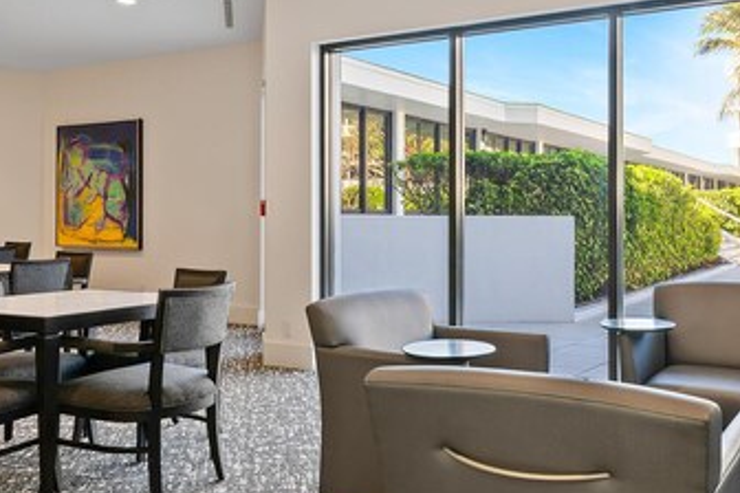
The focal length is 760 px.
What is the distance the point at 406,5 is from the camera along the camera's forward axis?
19.1 feet

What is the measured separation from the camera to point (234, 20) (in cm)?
805

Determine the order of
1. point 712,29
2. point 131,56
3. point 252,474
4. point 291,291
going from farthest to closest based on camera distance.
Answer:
point 131,56, point 291,291, point 712,29, point 252,474

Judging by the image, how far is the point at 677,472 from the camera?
52.0 inches

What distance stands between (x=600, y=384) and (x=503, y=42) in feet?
15.1

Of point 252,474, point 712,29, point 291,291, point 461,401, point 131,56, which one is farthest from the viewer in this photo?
point 131,56

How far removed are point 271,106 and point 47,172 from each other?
18.0 ft

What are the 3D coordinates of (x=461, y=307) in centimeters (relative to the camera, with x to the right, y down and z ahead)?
(71, 46, 580)

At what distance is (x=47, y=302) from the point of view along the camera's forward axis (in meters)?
3.88

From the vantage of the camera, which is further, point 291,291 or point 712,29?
point 291,291

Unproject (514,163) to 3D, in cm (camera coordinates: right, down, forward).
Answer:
(110, -62, 569)

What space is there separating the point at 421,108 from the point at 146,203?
4983 mm

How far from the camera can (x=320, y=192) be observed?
254 inches

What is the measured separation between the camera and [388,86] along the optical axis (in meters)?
6.41

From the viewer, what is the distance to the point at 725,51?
15.4ft

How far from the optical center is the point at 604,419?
1364mm

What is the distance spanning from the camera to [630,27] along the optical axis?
501cm

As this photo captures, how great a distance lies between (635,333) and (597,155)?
2.05 meters

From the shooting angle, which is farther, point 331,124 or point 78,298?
point 331,124

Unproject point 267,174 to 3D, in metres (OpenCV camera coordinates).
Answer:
(-0.84, -0.60, 6.65)

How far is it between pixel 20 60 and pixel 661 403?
10.6 meters

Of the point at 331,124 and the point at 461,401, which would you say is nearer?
the point at 461,401

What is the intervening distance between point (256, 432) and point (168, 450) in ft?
1.64
